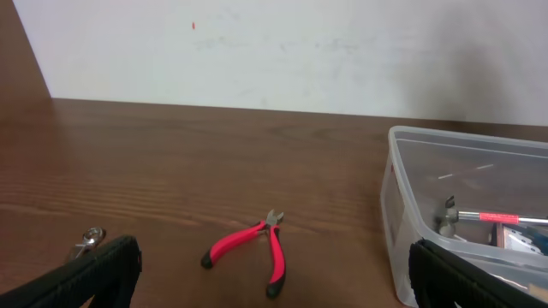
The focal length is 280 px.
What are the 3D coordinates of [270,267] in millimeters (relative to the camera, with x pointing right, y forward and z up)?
(-7, 279, -113)

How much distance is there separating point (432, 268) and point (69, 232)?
1.178 ft

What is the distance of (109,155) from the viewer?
1.451ft

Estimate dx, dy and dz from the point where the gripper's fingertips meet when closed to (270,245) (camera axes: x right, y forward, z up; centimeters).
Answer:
(-0.7, 20.6, -6.5)

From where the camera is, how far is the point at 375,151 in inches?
18.94

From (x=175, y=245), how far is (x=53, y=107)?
51.5cm

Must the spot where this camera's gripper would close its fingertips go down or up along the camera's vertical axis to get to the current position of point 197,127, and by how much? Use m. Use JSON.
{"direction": "up", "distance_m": 0.087}

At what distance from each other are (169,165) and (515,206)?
480 millimetres

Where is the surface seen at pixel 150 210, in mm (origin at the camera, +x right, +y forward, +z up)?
(-156, 341, -68)

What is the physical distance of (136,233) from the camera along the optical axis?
0.308 metres

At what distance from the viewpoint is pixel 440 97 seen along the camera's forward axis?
0.578 metres

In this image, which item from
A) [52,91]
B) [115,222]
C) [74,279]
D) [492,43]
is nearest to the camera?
[74,279]

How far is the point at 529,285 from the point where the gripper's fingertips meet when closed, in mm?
202

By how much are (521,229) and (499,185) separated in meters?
0.059

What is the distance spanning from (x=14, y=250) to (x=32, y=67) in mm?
492

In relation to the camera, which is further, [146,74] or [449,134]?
[146,74]

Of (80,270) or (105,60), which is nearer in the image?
(80,270)

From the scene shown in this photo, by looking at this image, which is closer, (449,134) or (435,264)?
(435,264)

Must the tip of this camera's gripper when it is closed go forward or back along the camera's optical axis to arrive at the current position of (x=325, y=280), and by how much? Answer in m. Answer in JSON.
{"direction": "forward", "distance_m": 0.173}

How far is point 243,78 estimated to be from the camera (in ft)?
1.908

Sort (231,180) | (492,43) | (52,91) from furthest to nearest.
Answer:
(52,91) > (492,43) > (231,180)

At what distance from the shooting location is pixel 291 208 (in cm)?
35.5

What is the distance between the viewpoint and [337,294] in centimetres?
25.6

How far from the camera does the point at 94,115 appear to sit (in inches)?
22.36

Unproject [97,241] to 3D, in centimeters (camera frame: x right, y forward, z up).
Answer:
(-19.3, 29.5, -9.3)

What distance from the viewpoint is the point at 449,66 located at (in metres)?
0.542

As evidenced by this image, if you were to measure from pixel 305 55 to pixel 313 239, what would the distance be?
1.231ft
